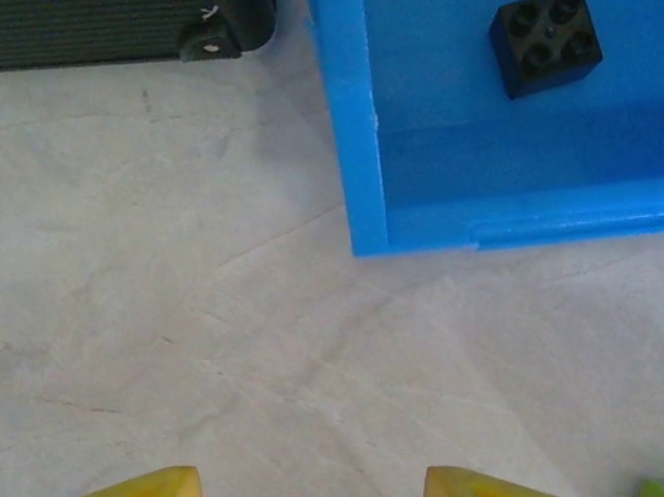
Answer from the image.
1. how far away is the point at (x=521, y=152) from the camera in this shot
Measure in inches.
The point at (x=521, y=152) sits about 9.5 in away.
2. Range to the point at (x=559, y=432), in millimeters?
Looks like 233 mm.
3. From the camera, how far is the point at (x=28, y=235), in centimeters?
The point at (x=28, y=235) sits about 25.6 cm away.
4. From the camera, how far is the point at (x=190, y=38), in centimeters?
Somewhere near 21.6 cm.
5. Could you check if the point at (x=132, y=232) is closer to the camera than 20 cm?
no
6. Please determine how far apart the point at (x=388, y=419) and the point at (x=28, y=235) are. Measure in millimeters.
Roughly 181 mm in a straight line.
